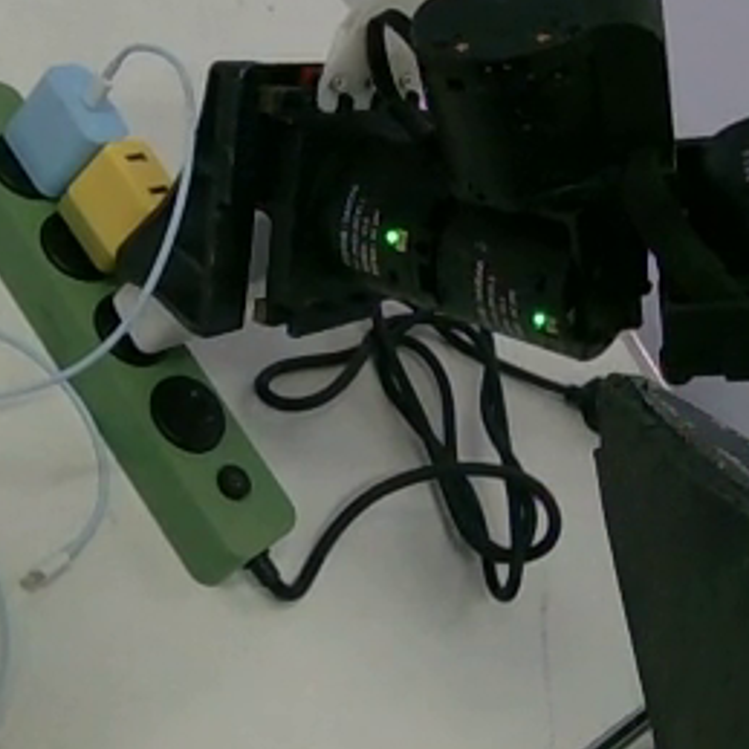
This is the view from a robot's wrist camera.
Taking the green power strip as the fixed target, in which direction, right or left, must the blue plug located at (56, 134) travel within the frame? Answer in JSON.
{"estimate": "right"}
Does the yellow plug located at (122, 186) measure wider than 4in? Answer in JSON.
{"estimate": false}
Picture-wise, does getting the blue plug located at (56, 134) to the green power strip require moving it down or up? Answer in JSON.
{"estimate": "down"}
If the yellow plug located at (122, 186) had to go to where the green power strip located at (218, 504) is, what would the move be in the camera's left/right, up/down and forward/back directions? Answer in inches. Use signs: + is right and down and forward. Answer in JSON.
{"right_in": 1.6, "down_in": 5.2, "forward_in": -0.2}
